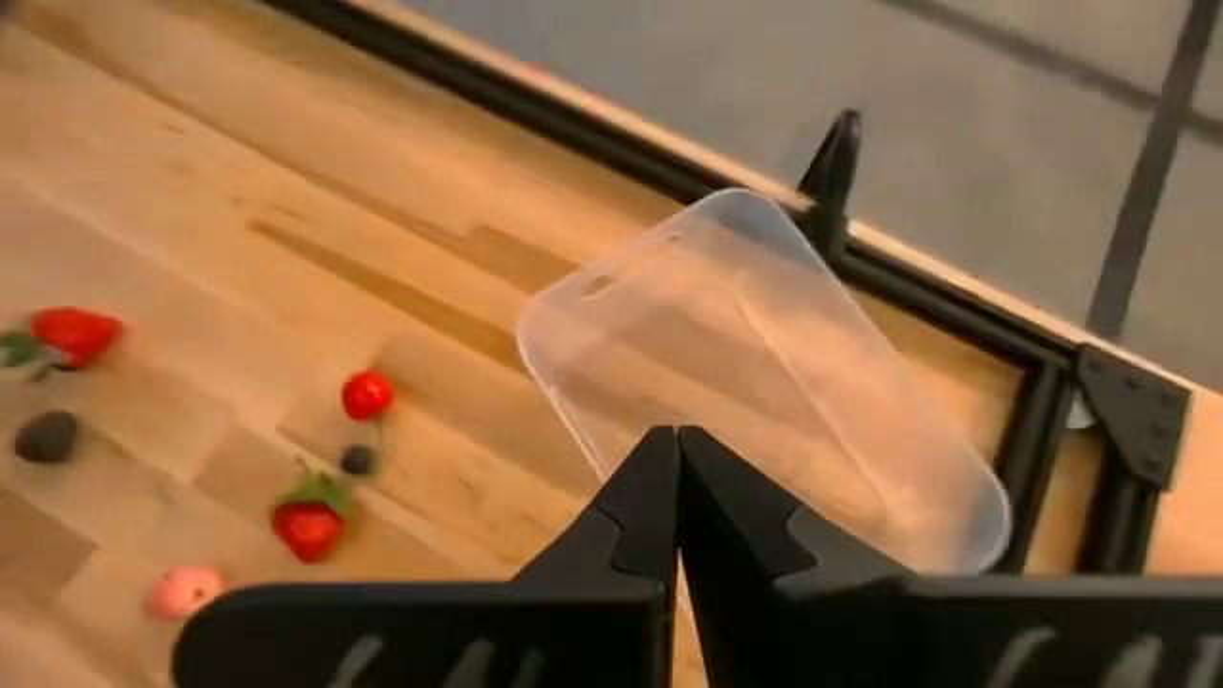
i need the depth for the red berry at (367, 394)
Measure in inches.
13.2
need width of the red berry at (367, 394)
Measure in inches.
1.1
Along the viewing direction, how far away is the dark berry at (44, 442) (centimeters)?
31.0
